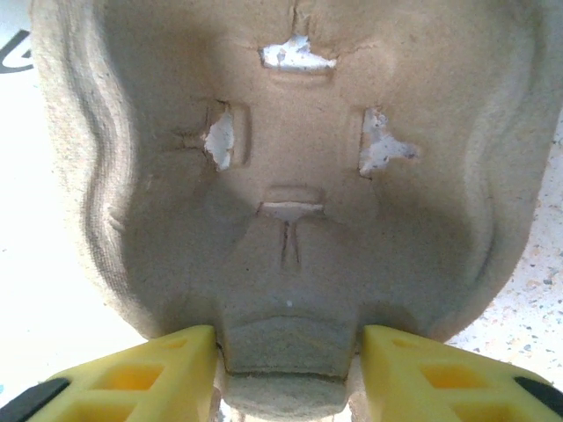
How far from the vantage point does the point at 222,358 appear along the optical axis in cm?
8.8

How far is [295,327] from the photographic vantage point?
3.26 inches

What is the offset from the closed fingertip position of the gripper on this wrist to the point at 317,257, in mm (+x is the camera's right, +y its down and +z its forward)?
(8, -23, 3)

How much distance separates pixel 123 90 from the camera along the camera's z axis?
72mm

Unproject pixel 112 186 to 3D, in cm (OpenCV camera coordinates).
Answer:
(-3.8, -0.6, 7.5)

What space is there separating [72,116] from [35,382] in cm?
12.8

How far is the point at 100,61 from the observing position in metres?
0.069

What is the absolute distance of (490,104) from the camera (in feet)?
0.231

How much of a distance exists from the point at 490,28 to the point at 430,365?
0.069 m

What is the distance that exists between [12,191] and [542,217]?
18.6cm

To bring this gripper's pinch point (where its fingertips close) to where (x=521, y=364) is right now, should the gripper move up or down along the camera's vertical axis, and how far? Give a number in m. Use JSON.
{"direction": "down", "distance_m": 0.025}

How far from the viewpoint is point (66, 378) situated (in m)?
0.065

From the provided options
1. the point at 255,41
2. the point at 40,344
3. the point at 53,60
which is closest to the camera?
the point at 53,60

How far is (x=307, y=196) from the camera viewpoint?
0.387ft

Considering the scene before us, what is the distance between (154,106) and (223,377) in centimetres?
6.9

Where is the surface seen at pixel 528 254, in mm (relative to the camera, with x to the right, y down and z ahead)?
(88, 14, 123)

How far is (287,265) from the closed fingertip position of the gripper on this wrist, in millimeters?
21

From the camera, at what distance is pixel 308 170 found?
4.57 inches

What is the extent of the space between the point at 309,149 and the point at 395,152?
2.9 centimetres

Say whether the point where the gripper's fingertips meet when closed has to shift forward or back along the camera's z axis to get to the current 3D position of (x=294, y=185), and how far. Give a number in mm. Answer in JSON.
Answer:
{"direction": "forward", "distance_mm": 24}

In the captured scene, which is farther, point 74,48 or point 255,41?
point 255,41

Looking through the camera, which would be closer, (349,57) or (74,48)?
(74,48)

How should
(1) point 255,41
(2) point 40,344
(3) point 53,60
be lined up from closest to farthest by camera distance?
1. (3) point 53,60
2. (1) point 255,41
3. (2) point 40,344

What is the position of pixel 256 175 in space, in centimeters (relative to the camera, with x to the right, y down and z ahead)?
(-0.9, -1.3, 11.7)

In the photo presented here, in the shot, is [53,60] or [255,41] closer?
[53,60]

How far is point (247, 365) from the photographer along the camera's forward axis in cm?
8.3

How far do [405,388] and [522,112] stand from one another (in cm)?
5.9
